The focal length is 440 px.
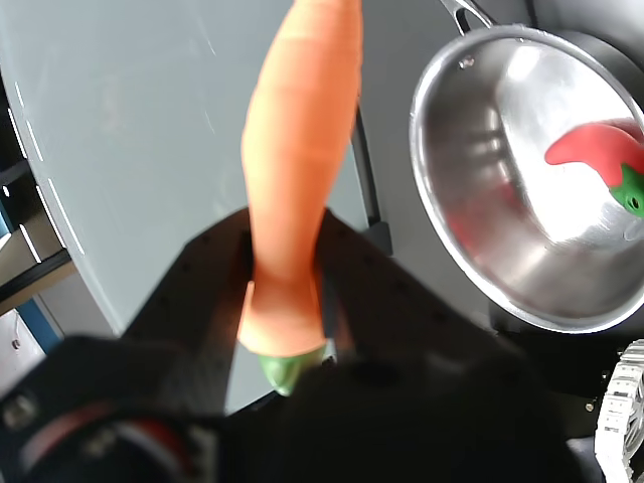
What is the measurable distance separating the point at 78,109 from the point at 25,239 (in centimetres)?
219.0

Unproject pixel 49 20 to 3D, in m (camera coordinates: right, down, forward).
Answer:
(-0.273, -0.234, 0.325)

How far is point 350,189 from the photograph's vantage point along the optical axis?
1.878ft

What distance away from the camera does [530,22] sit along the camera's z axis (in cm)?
26.3

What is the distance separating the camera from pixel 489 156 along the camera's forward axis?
344 millimetres

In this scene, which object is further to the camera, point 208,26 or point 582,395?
point 208,26

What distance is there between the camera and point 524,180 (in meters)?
0.34

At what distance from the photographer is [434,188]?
0.34 metres

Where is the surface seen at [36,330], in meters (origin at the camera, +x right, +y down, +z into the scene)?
(-1.634, 0.512, 2.096)

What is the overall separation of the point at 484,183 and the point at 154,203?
0.34m

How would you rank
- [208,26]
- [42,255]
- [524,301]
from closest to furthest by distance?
1. [524,301]
2. [208,26]
3. [42,255]

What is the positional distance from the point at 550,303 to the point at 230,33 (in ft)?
1.38

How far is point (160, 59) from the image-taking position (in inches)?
16.05

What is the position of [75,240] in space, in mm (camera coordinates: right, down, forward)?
(-261, -4, 424)

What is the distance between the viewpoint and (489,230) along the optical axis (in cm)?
34.8

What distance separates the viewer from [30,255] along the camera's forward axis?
2073mm

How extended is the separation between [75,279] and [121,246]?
6.913ft

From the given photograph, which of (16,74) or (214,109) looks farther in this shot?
(214,109)

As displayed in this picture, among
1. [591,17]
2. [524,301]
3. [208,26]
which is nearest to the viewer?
[591,17]

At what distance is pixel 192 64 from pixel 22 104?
0.20m

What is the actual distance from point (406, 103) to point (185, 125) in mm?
241

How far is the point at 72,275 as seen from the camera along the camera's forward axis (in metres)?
2.20

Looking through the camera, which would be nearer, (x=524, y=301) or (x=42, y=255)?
(x=524, y=301)
